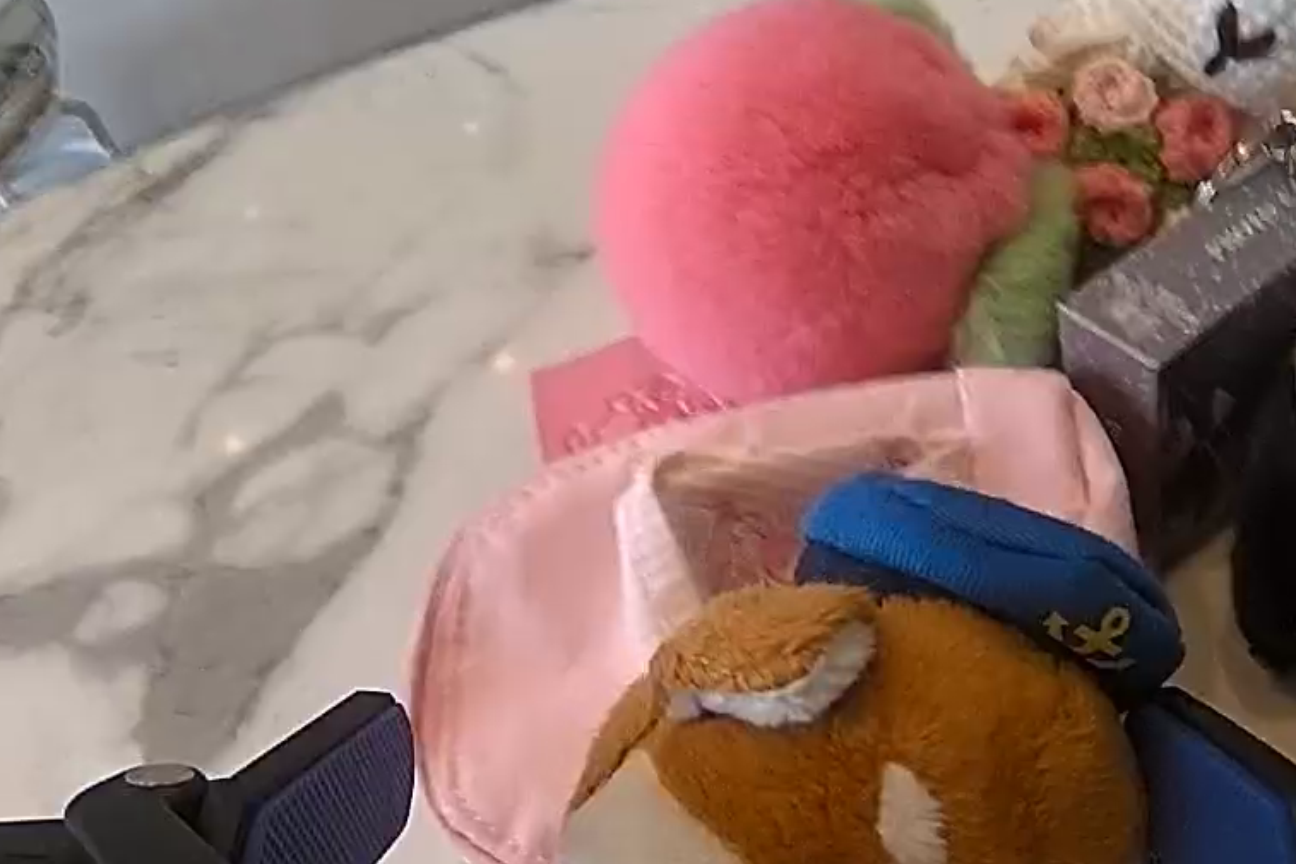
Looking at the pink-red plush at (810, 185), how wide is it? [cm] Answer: around 7.5cm
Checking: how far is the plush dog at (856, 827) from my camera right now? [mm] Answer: around 118mm
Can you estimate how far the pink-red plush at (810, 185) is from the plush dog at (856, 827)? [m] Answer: around 0.136m
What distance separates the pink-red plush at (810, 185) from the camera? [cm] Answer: around 22.7cm
